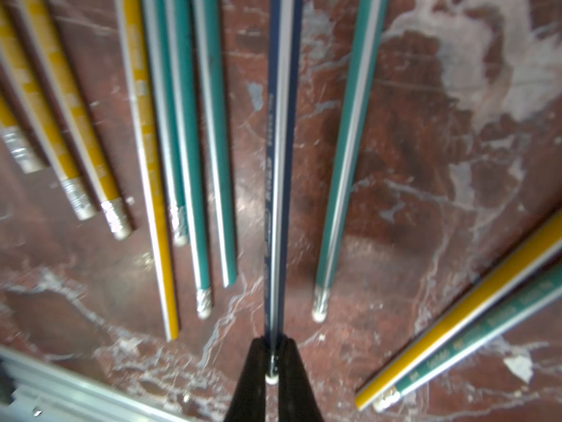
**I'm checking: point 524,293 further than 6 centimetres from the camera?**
yes

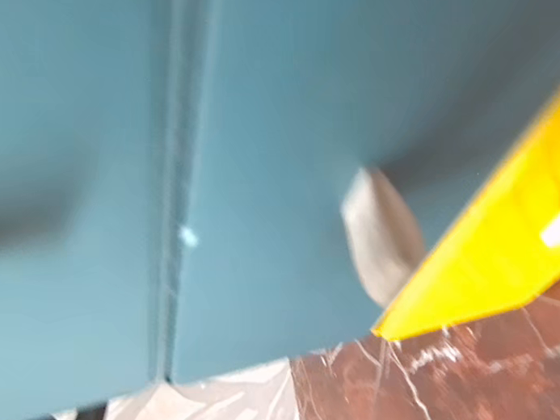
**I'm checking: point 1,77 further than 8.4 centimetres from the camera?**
no

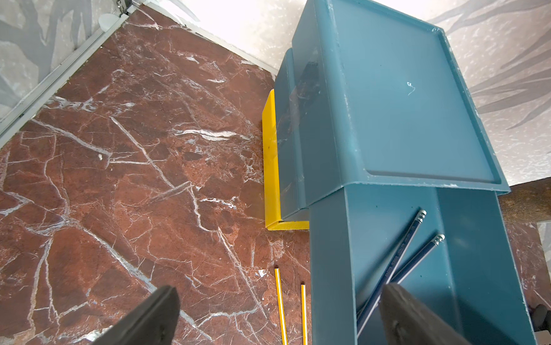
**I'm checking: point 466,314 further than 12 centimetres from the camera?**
yes

